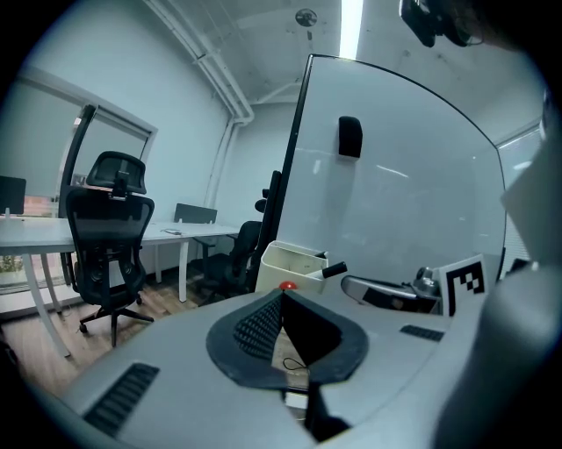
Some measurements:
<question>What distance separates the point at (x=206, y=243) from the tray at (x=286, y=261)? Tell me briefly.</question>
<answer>Looks like 105.9 centimeters.</answer>
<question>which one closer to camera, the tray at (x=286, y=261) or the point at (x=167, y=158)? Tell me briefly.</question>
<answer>I'd say the tray at (x=286, y=261).</answer>
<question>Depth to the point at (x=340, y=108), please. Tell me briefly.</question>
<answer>The camera is 28.3 centimeters from the point at (x=340, y=108).</answer>
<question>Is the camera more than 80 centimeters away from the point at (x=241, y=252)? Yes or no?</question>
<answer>yes</answer>
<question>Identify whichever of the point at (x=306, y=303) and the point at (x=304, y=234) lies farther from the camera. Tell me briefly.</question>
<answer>The point at (x=304, y=234) is farther.</answer>
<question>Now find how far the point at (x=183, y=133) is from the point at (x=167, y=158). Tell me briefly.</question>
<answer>My estimate is 41.5 centimeters.</answer>
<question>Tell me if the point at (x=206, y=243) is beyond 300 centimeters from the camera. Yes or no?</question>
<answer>no</answer>
